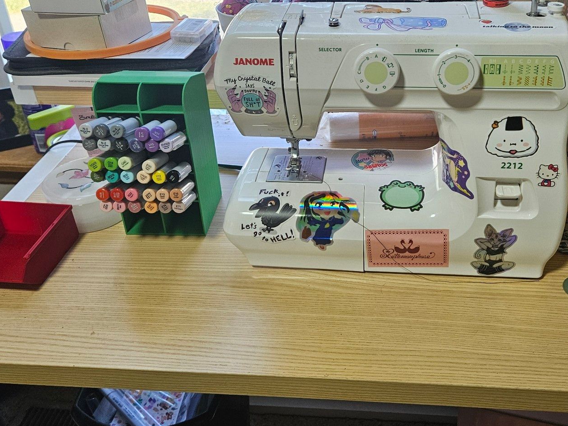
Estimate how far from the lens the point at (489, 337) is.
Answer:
69.5 centimeters
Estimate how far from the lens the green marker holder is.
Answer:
78.0 centimeters
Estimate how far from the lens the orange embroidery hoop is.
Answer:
91.2 centimeters
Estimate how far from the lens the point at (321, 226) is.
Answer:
75.7 centimeters
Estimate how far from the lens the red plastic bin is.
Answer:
81.8 centimeters
